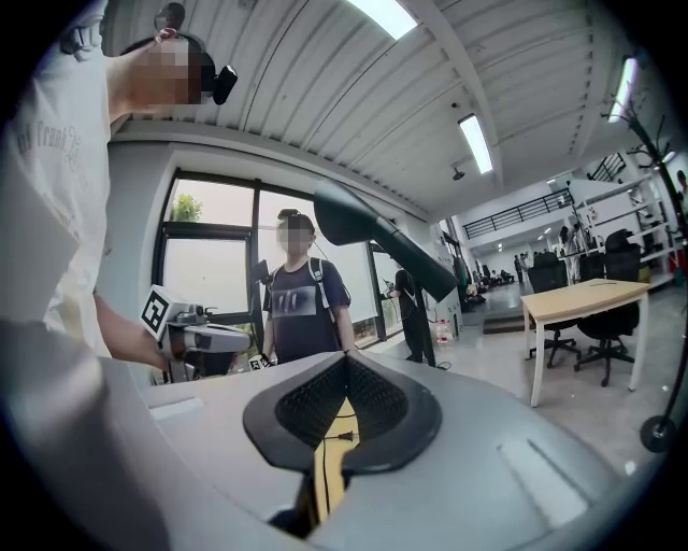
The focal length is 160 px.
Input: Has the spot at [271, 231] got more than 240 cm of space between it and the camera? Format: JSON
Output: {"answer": false}
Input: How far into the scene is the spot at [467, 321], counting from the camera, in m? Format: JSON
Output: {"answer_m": 3.068}
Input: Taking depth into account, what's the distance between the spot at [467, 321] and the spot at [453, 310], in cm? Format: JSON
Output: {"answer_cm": 101.9}
